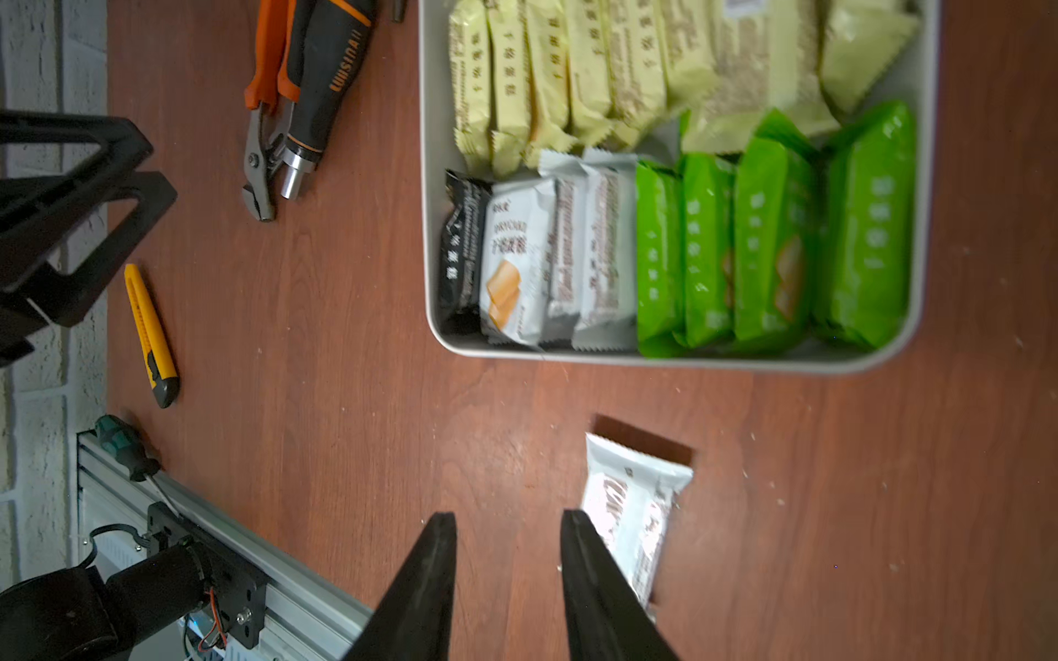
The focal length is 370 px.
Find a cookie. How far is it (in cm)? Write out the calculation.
Position in the image: (658, 239)
Edge pixels: (636, 259), (683, 258)
Apparent span = √((683 − 636)² + (259 − 258)²) = 47 px
Physical span ≈ 1.9 cm
Depth = focal length × physical span ÷ apparent span = 370 × 1.9 ÷ 47 = 15.0 cm
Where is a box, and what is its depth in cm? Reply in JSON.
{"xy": [426, 171], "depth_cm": 19.2}
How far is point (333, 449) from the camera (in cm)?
30.9
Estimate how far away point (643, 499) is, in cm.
18.9
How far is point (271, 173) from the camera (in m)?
0.31
